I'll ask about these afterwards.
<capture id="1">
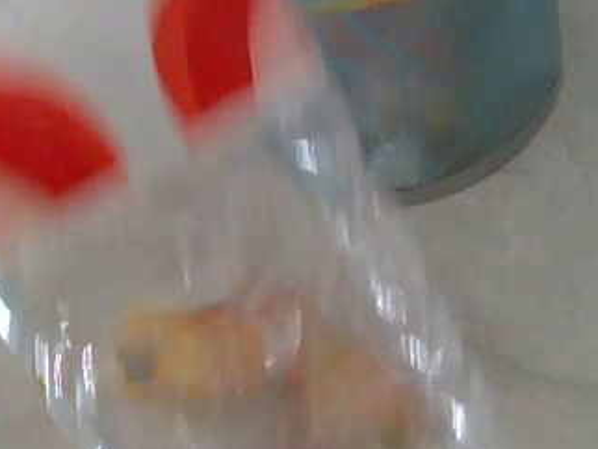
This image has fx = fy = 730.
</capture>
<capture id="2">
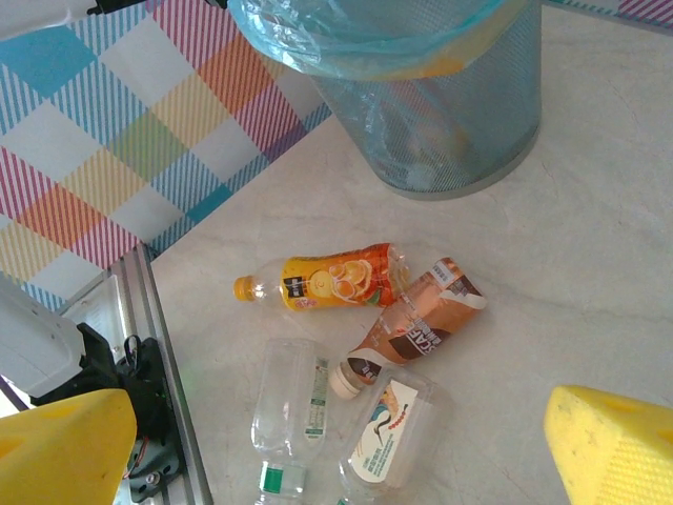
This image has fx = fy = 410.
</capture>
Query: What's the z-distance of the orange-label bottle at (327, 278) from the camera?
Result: 42.5 cm
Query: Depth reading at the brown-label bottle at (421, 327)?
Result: 36.1 cm
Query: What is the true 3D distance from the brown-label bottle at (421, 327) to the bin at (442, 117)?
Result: 18.8 cm
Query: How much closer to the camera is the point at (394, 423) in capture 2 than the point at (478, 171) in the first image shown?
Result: 16.1 cm
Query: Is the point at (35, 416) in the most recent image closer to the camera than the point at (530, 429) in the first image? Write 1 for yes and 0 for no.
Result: 1
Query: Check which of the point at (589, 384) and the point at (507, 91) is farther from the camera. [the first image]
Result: the point at (507, 91)
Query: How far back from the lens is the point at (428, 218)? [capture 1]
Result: 48.3 cm
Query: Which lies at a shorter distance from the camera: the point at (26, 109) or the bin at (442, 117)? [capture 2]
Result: the bin at (442, 117)
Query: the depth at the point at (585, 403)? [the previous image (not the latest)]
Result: 37.6 cm
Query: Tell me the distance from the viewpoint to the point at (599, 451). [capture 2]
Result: 7.5 cm
